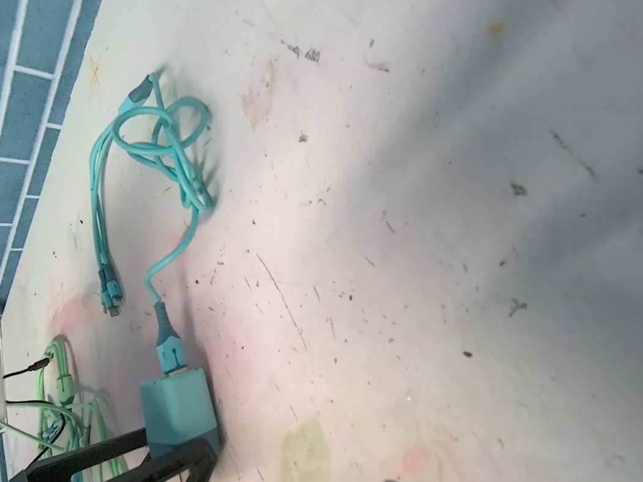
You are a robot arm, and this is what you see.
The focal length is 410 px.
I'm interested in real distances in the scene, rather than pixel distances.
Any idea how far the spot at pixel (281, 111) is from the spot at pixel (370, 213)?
2.7 inches
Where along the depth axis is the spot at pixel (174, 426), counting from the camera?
8.2 inches
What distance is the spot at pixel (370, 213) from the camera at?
6.4 inches
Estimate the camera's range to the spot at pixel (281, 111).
7.7 inches
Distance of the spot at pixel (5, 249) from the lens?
22.6 inches
